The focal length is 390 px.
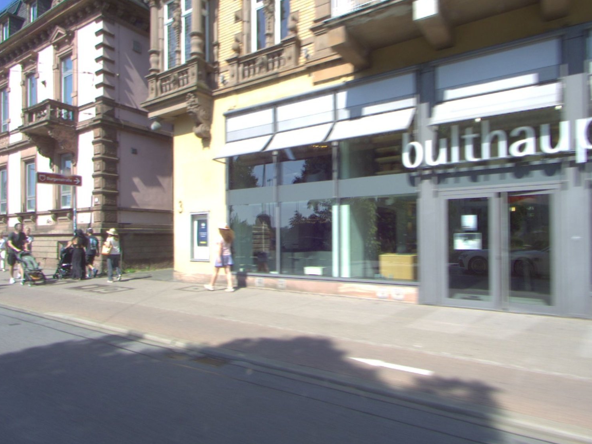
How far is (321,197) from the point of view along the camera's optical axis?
9269 mm

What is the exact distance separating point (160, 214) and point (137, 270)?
2.59 metres

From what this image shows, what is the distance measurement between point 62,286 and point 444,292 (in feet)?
33.8

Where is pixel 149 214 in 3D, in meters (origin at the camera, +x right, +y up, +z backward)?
(-6.19, 0.31, -16.69)

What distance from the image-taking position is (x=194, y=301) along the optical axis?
8654 millimetres

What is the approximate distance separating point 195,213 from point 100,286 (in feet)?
10.8

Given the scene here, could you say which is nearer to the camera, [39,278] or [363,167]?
[363,167]

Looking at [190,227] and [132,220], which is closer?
[190,227]

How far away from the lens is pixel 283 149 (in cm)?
907

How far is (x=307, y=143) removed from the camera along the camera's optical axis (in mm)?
8848

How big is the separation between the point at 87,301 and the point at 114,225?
6.94m

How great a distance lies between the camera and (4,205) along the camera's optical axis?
20.8 metres

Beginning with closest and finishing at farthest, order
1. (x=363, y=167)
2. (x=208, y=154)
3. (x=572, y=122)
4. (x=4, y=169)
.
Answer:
(x=572, y=122), (x=363, y=167), (x=208, y=154), (x=4, y=169)

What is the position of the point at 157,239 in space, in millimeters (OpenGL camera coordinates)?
(-5933, -732, -16913)

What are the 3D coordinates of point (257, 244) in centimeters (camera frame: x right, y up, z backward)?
(-107, -62, -1110)

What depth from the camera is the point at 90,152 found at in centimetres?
1572

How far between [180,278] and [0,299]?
441 centimetres

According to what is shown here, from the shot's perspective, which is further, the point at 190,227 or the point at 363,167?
the point at 190,227

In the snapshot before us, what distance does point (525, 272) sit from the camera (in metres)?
11.3

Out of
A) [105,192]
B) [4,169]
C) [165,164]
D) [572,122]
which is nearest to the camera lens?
[572,122]

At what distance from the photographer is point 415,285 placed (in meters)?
7.94

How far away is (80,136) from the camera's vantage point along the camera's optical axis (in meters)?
16.2

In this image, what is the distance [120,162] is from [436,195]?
12687mm
